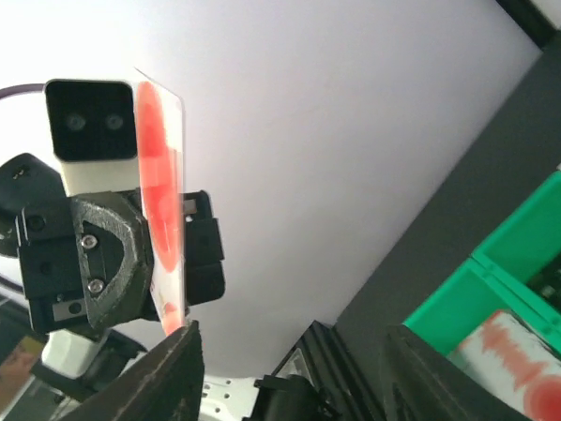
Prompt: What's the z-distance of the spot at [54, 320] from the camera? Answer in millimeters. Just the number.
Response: 184

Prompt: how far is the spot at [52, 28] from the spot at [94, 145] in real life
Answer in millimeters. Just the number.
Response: 572

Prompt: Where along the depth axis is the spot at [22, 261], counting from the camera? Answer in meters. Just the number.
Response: 0.179

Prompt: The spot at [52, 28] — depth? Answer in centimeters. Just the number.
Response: 61.3

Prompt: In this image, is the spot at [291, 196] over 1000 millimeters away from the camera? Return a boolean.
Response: false

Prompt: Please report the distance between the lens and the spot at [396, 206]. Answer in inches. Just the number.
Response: 29.5

